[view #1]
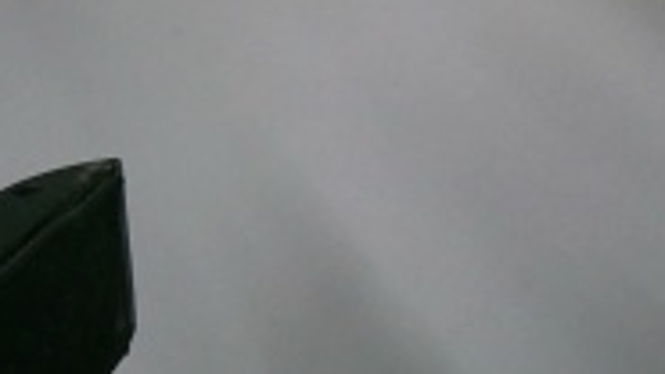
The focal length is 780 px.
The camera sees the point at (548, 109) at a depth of 0.15 m.
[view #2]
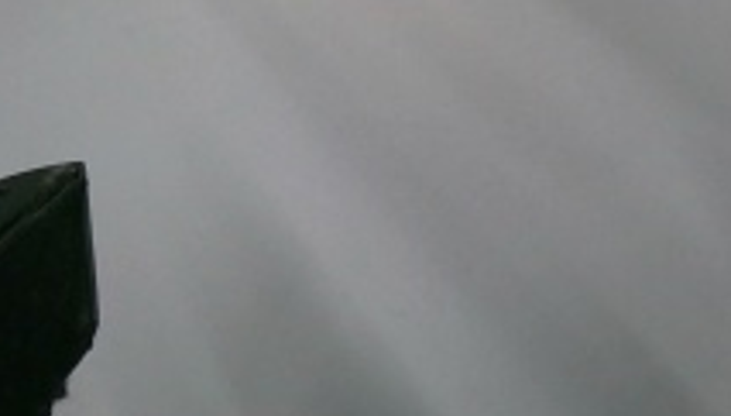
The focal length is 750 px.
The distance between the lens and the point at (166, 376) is 0.13 m.
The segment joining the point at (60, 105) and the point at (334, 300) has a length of 0.08 m.
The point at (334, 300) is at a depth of 0.14 m.
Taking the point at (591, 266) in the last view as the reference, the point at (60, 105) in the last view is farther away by 0.04 m.
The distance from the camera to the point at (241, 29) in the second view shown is 0.17 m.
